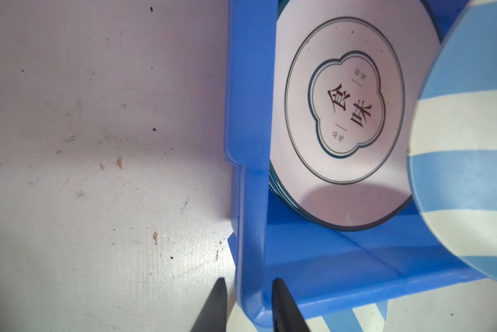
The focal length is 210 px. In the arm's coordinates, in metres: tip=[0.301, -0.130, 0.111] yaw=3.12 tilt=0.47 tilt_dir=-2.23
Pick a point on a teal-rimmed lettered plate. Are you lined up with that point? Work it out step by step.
Teal-rimmed lettered plate: pixel (347, 104)
Spot straight below the gripper: (243, 284)
Offset right in the image ~ 0.113 m
Offset up in the image ~ 0.098 m
Image right, in the arm's axes = (cos(yaw), sin(yaw)) = (cos(3.12), sin(3.12)) = (-1.000, 0.022)
Image up, in the arm's axes = (-sin(yaw), cos(yaw)) = (-0.022, -1.000)
Move = offset right * image right + offset up * image up = 0.113 * (-1.000, 0.022) + 0.098 * (-0.022, -1.000) = (-0.115, -0.096) m
Target = tip + move = (0.301, -0.130) + (-0.115, -0.096) = (0.186, -0.226) m
Distance to move = sqrt((-0.115)**2 + (-0.096)**2) = 0.150 m
Lined up (within 0.02 m)? 0.150 >= 0.02, so no
